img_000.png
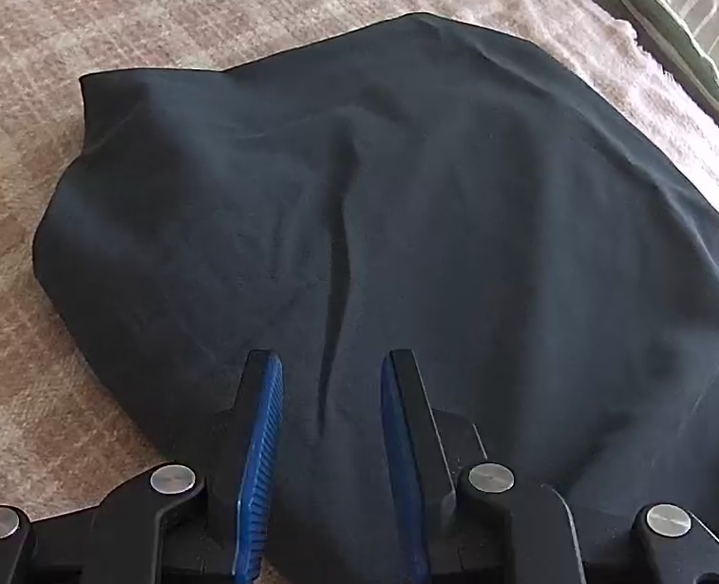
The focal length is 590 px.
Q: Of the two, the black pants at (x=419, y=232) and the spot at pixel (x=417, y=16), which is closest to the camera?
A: The black pants at (x=419, y=232).
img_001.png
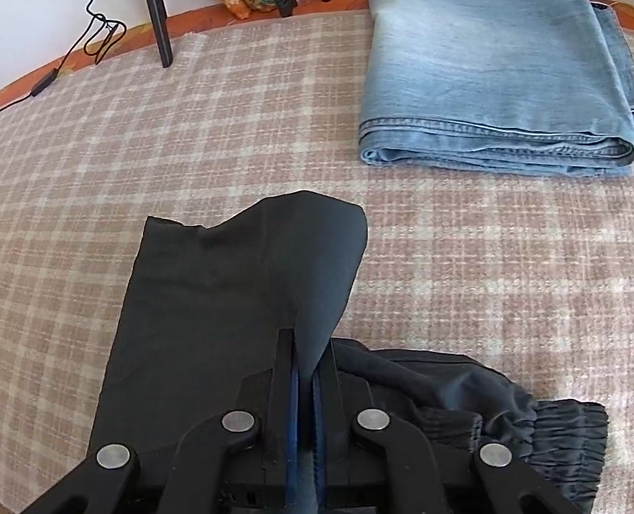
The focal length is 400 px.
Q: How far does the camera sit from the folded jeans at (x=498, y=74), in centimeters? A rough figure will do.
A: 27 cm.
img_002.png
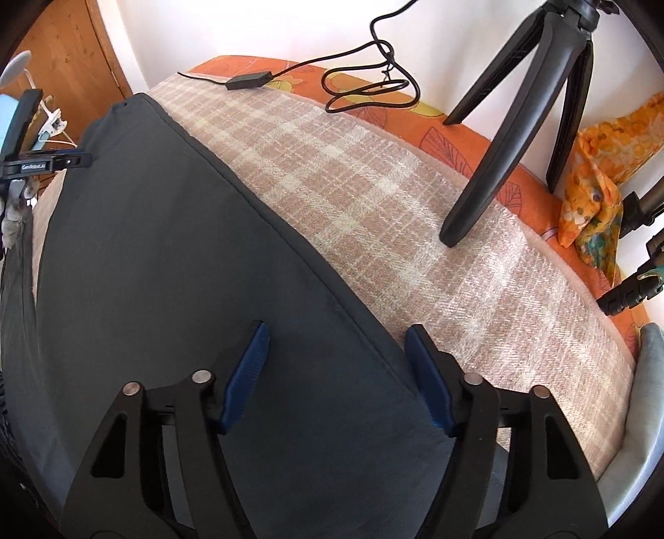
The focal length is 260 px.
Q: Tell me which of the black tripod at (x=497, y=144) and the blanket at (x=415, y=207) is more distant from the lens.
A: The blanket.
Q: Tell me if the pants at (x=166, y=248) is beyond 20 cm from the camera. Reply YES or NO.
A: NO.
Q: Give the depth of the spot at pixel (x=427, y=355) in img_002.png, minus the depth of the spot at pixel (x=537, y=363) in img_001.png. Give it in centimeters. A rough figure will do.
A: -12 cm.
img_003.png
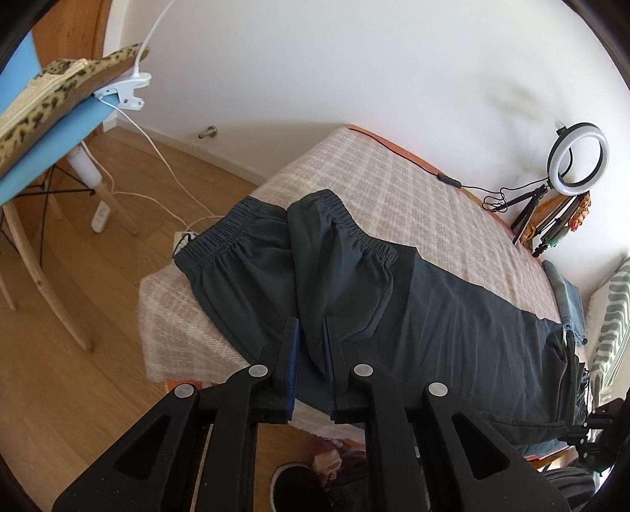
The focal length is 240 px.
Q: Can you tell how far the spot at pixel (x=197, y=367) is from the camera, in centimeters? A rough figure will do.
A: 17 cm.
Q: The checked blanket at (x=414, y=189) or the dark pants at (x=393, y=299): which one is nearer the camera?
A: The dark pants.
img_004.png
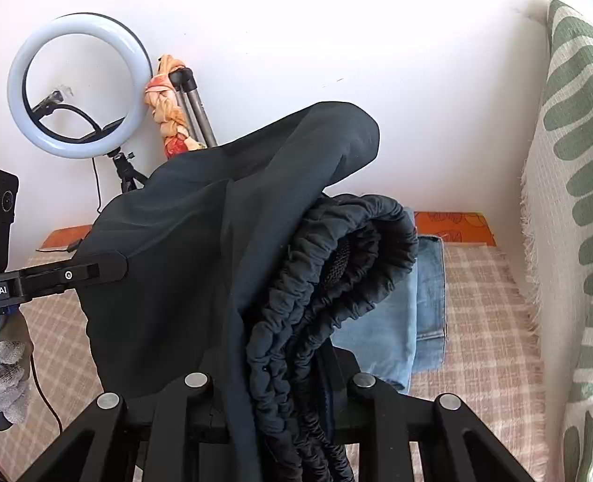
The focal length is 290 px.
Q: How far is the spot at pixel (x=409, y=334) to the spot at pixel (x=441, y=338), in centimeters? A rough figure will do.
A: 5 cm.
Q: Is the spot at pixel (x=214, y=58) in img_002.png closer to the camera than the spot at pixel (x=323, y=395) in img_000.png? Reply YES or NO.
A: NO.
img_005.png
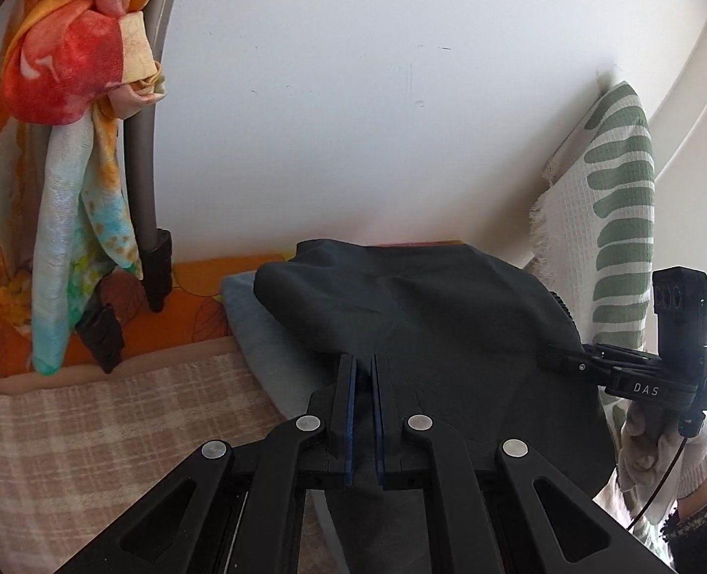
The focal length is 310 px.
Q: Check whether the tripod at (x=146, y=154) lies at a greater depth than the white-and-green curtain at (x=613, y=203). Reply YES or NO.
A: NO.
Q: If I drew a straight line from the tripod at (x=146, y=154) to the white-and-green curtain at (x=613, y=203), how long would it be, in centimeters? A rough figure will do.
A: 52 cm.
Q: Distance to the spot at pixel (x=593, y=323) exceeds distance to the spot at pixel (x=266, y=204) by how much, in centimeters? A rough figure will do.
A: 15 cm.
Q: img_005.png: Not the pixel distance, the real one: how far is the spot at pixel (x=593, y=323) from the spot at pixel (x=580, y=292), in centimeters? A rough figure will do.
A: 6 cm.
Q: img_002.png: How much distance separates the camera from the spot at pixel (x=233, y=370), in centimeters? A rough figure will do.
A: 8 cm.
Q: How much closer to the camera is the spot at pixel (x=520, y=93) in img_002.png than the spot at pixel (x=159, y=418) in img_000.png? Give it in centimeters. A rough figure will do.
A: 7 cm.
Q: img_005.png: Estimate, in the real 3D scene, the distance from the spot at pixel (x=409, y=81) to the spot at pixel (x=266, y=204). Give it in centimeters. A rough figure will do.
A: 15 cm.
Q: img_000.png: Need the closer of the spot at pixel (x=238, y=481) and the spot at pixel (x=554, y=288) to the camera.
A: The spot at pixel (x=238, y=481).
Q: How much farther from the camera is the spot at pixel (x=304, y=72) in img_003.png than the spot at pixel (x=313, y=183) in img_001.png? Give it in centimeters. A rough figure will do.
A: 23 cm.
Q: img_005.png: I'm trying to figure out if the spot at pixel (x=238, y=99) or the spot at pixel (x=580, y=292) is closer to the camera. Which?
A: The spot at pixel (x=238, y=99).
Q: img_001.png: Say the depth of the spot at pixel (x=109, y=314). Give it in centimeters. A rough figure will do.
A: 28 cm.
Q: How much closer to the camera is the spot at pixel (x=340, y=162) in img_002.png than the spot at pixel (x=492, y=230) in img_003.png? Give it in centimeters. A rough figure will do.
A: 28 cm.
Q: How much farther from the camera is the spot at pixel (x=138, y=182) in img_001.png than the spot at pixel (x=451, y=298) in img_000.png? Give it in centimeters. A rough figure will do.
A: 15 cm.
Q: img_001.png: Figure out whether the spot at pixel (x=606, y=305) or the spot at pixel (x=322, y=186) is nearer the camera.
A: The spot at pixel (x=606, y=305).
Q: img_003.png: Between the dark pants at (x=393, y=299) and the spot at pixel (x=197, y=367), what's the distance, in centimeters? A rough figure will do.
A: 18 cm.
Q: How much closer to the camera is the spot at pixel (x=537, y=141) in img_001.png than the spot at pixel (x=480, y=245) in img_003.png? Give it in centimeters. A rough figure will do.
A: 12 cm.
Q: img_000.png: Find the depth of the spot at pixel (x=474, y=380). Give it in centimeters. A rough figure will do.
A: 17 cm.
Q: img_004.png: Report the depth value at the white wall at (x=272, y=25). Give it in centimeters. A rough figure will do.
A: 31 cm.
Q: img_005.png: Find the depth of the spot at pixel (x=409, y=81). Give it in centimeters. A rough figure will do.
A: 19 cm.
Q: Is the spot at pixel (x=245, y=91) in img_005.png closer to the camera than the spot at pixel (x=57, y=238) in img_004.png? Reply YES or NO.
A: YES.
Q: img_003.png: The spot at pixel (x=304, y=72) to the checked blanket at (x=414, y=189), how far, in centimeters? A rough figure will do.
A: 47 cm.
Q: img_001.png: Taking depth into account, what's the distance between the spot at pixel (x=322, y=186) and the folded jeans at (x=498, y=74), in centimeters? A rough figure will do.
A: 17 cm.
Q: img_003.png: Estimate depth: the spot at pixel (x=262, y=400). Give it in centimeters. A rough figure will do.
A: 6 cm.
